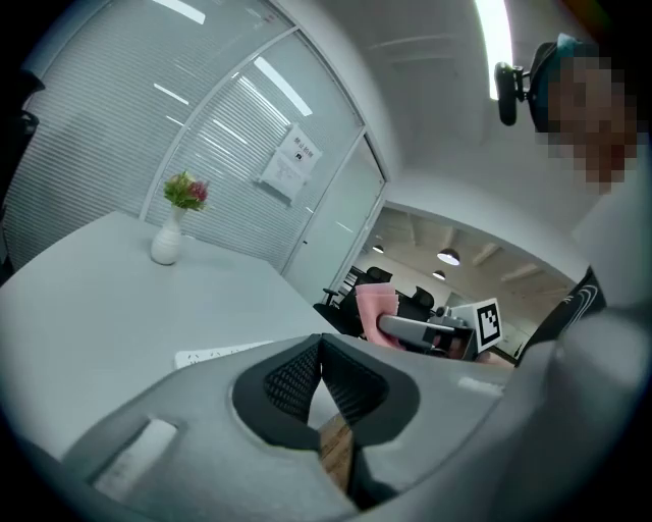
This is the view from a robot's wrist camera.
what's the gap in depth from the strip seen at (x=199, y=357) to point (x=277, y=320)
In millimetres, please.

About 298 mm.

For point (x=451, y=233) and point (x=338, y=346), whose distance to the camera is larger?

Point (x=451, y=233).

How far is point (x=338, y=346) away from the strip seen at (x=199, y=357) (millimetres)?

About 295 mm.

Tell me if point (x=222, y=258) is nearer to the camera than 2000 mm.

Yep.

